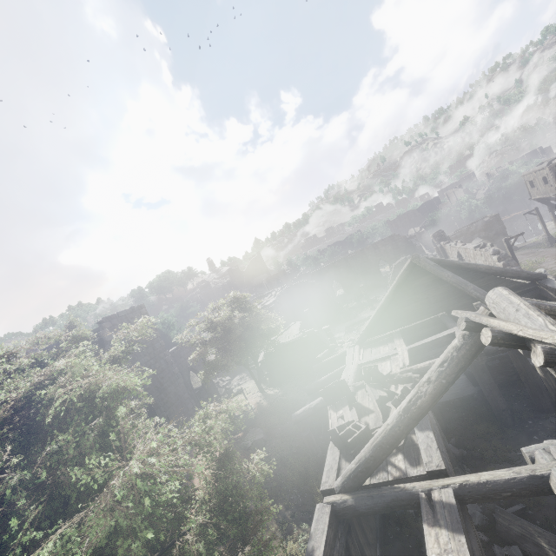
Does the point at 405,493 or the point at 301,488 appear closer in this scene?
the point at 405,493

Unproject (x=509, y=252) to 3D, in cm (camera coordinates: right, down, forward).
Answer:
(1866, -207, 2241)

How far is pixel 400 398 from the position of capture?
7.57 m

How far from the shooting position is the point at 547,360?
2852mm

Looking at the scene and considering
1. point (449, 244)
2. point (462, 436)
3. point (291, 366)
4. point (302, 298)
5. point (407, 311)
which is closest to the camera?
point (462, 436)

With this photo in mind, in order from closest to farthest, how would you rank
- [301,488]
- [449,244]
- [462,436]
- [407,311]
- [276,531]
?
[276,531]
[301,488]
[462,436]
[407,311]
[449,244]

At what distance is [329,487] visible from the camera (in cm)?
657

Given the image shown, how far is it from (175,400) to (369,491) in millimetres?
18473

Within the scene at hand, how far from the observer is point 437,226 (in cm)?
7756

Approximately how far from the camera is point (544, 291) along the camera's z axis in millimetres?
11945

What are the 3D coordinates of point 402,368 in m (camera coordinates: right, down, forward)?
(4.67, 3.40, 10.41)

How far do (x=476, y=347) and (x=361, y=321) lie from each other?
93.6 ft

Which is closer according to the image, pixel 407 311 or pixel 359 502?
pixel 359 502

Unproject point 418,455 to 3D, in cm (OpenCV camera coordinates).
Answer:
(325, 412, 644)

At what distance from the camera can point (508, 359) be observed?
43.5 feet

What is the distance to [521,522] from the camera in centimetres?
736

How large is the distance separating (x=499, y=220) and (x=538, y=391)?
38619 millimetres

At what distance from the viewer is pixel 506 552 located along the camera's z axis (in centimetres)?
670

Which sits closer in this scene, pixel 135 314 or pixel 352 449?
pixel 352 449

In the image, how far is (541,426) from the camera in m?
10.7

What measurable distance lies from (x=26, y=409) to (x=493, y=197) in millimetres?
97364

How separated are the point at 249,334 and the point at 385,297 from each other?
935 cm

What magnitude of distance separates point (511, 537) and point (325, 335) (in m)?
26.8
